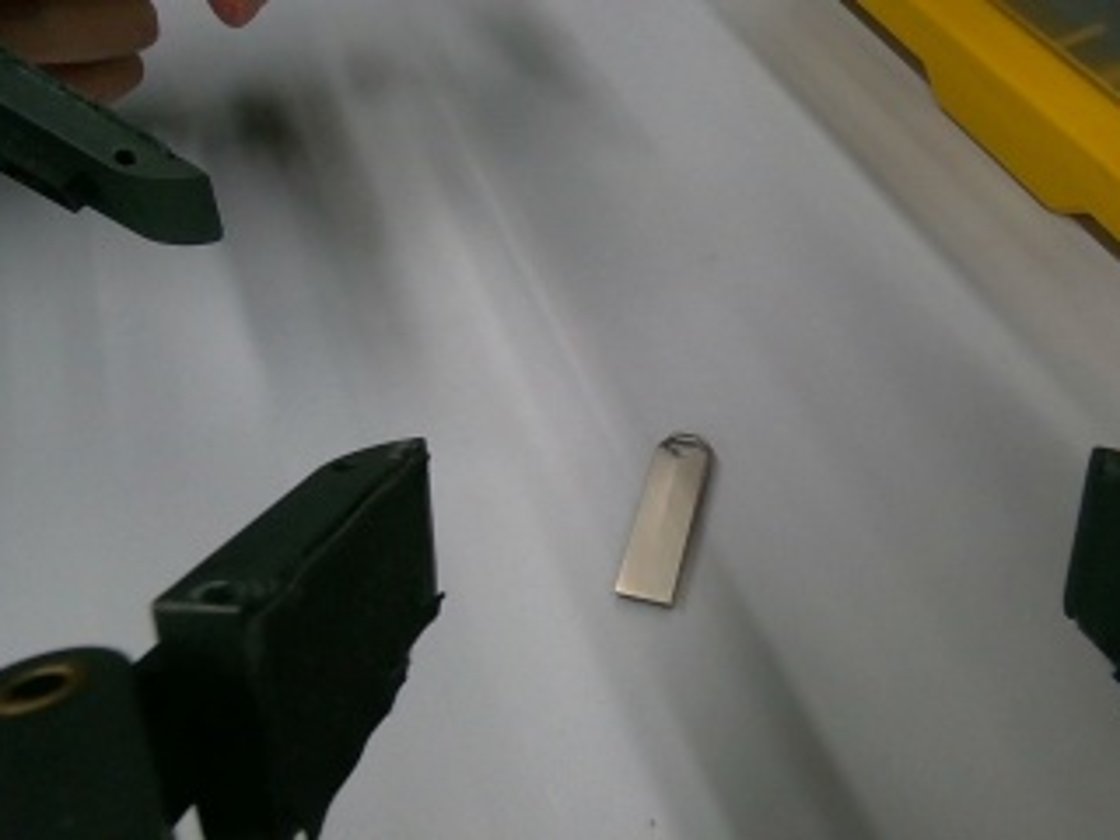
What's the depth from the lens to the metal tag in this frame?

around 16.7cm

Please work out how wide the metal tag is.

around 1.3cm

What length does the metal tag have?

around 3.9cm

